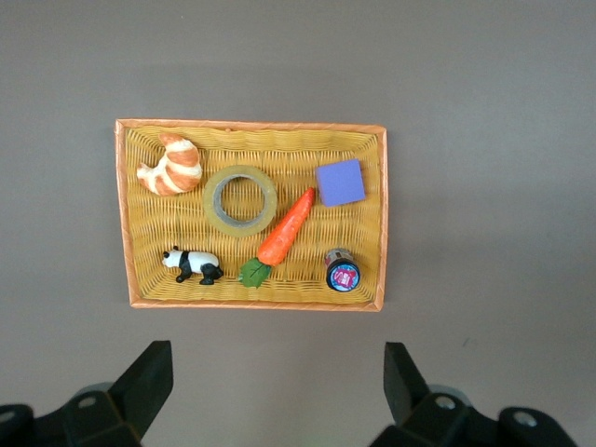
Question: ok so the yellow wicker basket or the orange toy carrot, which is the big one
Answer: The yellow wicker basket.

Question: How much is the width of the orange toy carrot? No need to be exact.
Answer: 4 cm.

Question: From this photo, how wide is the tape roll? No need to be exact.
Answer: 11 cm.

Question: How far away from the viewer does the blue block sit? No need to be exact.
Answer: 53 cm.

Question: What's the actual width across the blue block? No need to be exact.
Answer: 6 cm.

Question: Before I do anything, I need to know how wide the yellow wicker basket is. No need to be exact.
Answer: 28 cm.

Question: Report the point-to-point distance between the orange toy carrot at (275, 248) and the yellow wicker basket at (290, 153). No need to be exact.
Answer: 16 cm.

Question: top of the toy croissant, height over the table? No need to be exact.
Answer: 5 cm.

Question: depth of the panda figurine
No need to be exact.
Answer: 58 cm.

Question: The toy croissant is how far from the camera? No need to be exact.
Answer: 54 cm.

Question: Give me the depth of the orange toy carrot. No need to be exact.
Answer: 57 cm.

